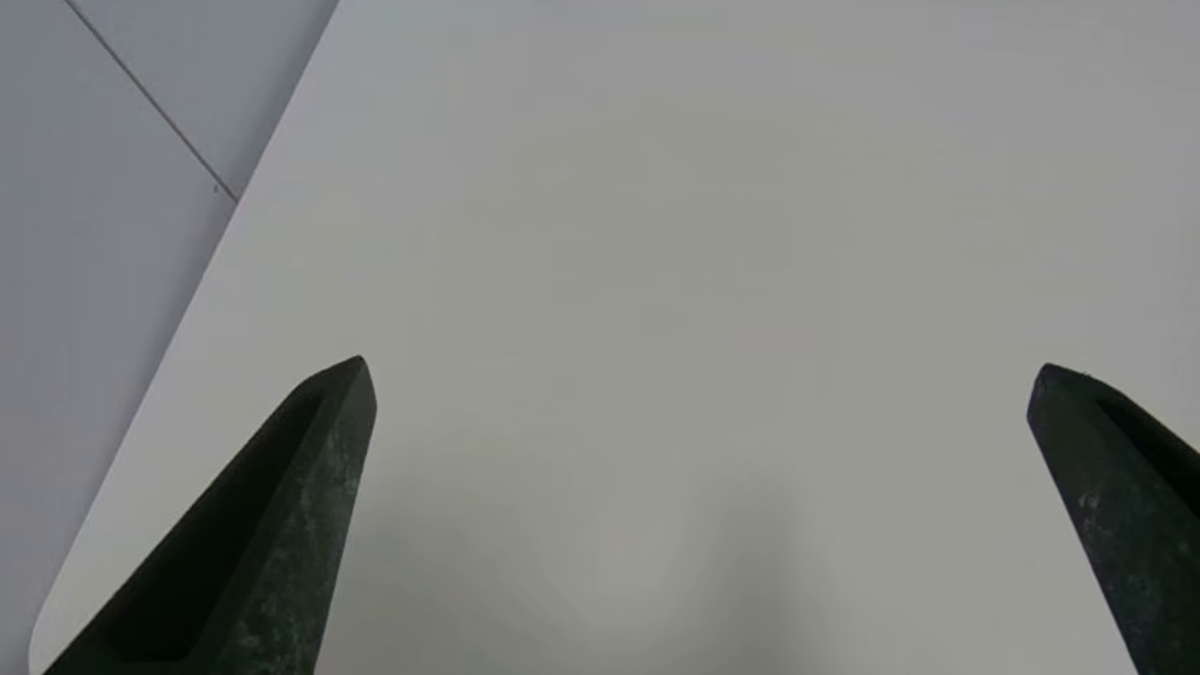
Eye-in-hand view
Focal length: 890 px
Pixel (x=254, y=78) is 1.9cm above the work surface.
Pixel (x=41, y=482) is 1.7cm above the work surface.
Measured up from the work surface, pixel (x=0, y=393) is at 4.3cm.
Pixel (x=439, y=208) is 0.0cm above the work surface.
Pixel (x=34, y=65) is 8.6cm above the work surface.
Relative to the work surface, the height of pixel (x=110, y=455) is 0.0cm.
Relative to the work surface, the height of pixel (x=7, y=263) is 6.0cm.
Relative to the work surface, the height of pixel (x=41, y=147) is 7.1cm.
